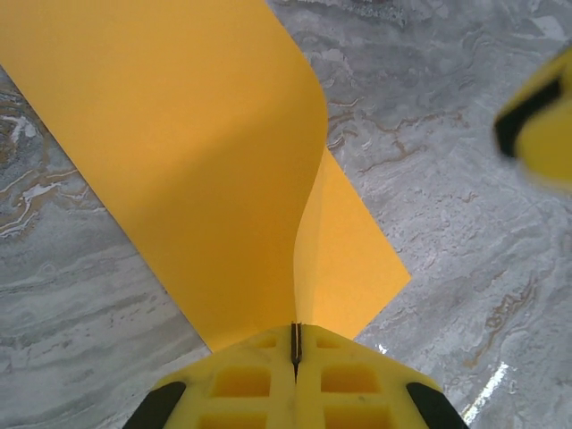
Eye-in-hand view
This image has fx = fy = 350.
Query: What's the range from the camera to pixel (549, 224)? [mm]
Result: ~224 mm.
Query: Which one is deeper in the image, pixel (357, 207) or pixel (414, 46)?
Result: Pixel (414, 46).
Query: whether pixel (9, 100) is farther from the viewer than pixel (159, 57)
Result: No.
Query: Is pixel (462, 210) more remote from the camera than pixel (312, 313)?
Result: Yes.
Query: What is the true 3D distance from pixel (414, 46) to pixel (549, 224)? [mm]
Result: ~143 mm.
